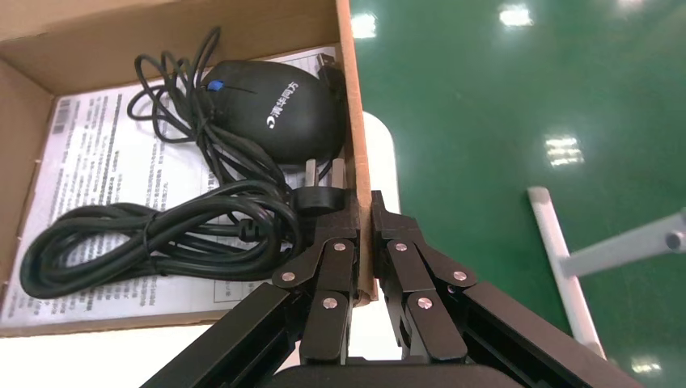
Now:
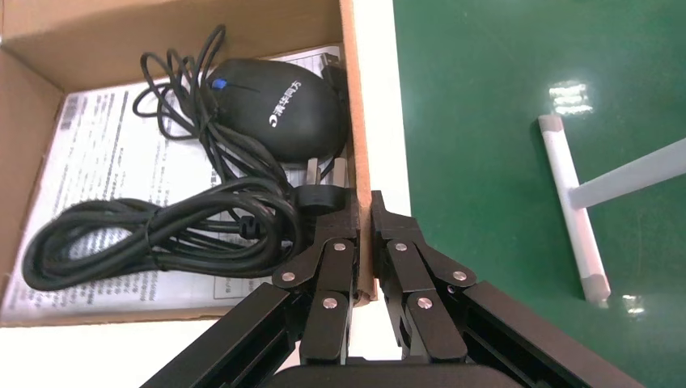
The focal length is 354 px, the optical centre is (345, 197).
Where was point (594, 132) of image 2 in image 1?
[579, 202]
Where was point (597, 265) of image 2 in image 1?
[591, 332]
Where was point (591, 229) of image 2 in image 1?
[583, 297]
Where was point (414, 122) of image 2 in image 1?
[414, 194]
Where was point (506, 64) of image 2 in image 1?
[497, 141]
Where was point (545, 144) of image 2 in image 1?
[535, 215]
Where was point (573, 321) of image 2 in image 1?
out of view
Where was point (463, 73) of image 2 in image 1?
[458, 150]
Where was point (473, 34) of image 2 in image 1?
[466, 114]
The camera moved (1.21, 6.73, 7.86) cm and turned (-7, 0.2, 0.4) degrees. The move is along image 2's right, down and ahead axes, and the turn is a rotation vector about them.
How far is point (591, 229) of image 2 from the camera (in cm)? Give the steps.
Match in image 1: (583, 297)
Lens distortion: small
Corrected for the turn = (583, 297) rotated by (7, -0.2, -0.4) degrees = (576, 250)
Disparity in y = 250 - 229 = 21 px
Pixels from centre = 250 - 197 = 53 px
Depth = (focal length · move down - pixels from centre · move ahead) / disparity = (354 · 6.73 - 53 · 7.86) / 21 = (2382.42 - 416.58) / 21 = 1965.84 / 21 = 93.6 cm
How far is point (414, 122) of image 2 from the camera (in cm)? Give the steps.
Match in image 1: (414, 194)
Lens distortion: small
Corrected for the turn = (414, 194) rotated by (7, -0.2, -0.4) degrees = (413, 150)
Disparity in y = 150 - 122 = 28 px
Pixels from centre = 150 - 197 = -47 px
Depth = (focal length · move down - pixels from centre · move ahead) / disparity = (354 · 6.73 - (-47) · 7.86) / 28 = (2382.42 - (-369.42)) / 28 = 2751.84 / 28 = 98.3 cm
